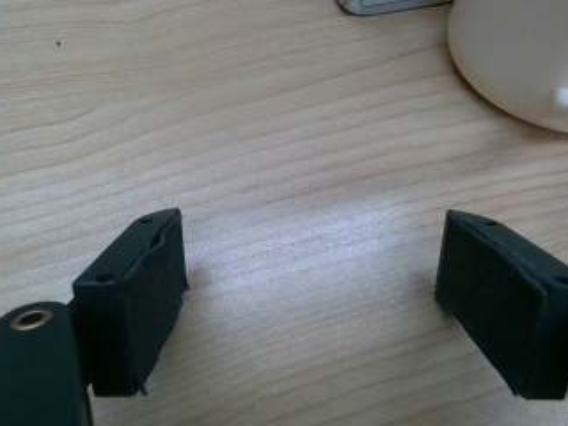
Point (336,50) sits 154 mm from the camera.
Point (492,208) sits 120 mm from the camera.
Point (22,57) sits 147 mm from the camera.
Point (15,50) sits 149 mm from the camera.
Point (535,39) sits 114 mm from the camera.
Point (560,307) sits 62 mm from the camera.
